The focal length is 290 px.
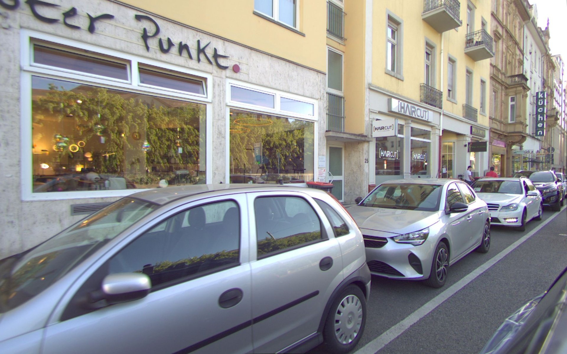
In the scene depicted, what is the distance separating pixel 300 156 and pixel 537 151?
37.8 m

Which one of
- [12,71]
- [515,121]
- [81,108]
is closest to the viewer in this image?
[12,71]

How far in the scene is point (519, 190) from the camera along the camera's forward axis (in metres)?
8.59

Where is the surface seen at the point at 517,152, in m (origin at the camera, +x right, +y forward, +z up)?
(21.33, 26.31, 1.82)

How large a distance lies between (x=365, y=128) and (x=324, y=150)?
1.69 m

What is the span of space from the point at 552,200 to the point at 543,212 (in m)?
1.61

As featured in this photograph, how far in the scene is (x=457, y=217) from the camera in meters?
4.43

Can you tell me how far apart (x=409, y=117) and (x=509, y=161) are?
1899cm

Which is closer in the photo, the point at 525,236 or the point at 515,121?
the point at 525,236

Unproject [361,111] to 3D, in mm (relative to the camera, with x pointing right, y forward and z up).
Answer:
(3017, 10748, 2197)

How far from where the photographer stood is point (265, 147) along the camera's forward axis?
11215 millimetres

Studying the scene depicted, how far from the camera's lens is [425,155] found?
47.5 feet

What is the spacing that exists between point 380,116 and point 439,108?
506cm

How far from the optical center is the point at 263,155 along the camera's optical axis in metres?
11.2

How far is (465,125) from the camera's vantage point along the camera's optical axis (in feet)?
57.9

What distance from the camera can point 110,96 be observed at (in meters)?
10.1

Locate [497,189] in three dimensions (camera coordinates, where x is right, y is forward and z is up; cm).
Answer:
(663, 892, -47)

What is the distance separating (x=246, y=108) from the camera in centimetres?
732

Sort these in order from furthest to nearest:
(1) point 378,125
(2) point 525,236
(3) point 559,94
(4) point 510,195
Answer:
(3) point 559,94
(1) point 378,125
(4) point 510,195
(2) point 525,236

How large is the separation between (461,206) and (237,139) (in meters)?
9.56

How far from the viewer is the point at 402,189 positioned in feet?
16.8

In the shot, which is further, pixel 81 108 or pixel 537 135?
pixel 537 135

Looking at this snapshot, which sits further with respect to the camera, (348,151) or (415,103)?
(415,103)
